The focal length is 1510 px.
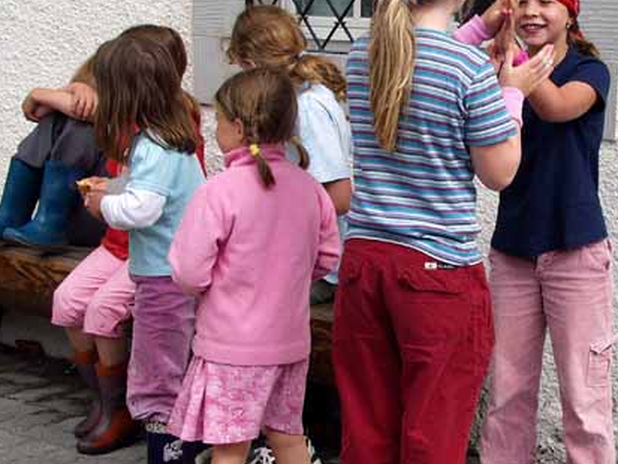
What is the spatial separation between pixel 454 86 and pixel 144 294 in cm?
156

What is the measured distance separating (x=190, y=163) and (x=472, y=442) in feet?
4.67

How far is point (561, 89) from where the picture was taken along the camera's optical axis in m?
4.01

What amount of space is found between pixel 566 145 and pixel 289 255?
0.84 metres

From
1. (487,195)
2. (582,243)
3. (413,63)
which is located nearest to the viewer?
(413,63)

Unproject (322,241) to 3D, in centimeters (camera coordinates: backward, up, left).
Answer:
(-407, -3, -4)

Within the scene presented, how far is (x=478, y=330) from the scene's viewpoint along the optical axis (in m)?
3.60

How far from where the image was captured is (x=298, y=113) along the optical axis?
434cm

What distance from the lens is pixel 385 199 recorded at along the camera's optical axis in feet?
11.6

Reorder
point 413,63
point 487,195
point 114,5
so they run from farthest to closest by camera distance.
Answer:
1. point 114,5
2. point 487,195
3. point 413,63

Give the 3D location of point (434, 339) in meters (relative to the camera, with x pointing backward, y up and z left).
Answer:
(-3.53, -0.25, -0.30)

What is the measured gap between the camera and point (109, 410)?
210 inches

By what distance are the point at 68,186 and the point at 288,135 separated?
1.96m

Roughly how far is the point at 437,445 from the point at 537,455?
150cm

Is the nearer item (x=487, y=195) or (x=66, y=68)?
(x=487, y=195)

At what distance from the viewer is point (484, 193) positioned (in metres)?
5.02

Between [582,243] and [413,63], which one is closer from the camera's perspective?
[413,63]

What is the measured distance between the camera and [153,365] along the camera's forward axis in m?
4.67

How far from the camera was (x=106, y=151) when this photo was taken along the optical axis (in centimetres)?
454

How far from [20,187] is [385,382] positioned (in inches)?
103

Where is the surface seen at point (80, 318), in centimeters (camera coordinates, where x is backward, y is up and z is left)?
(-525, -30, 79)

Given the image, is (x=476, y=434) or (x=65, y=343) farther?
(x=65, y=343)

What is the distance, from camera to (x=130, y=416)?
5.35 meters
